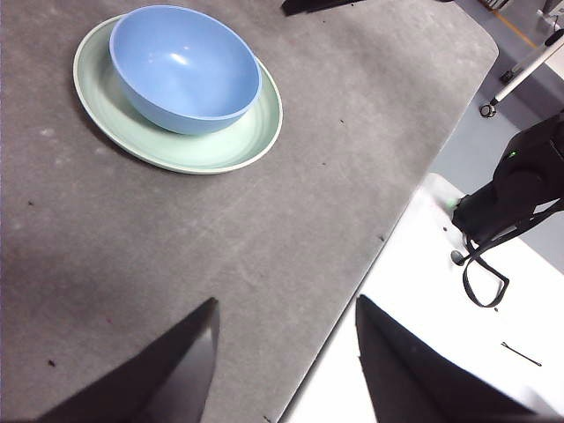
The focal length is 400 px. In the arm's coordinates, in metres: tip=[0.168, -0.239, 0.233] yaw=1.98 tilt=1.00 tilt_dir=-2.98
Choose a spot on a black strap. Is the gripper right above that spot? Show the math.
Black strap: at (466, 280)
Where the gripper would land: (186, 409)
Offset right in the picture ≈ 0.293 m
Offset up in the picture ≈ 0.144 m
Picture right, in the arm's axes = (cos(yaw), sin(yaw)) = (cos(1.98), sin(1.98)) = (-0.398, 0.917)
Picture up, in the arm's axes = (-sin(yaw), cos(yaw)) = (-0.917, -0.398)
Move = offset right × picture right + offset up × picture up = 0.293 × (-0.398, 0.917) + 0.144 × (-0.917, -0.398) = (-0.249, 0.211) m
New position = tip + move = (0.168, -0.239) + (-0.249, 0.211) = (-0.081, -0.028) m
Length of the move = √((-0.249)² + 0.211²) = 0.326 m
Lined up (within 0.02 m)? 0.326 ≥ 0.02, so no
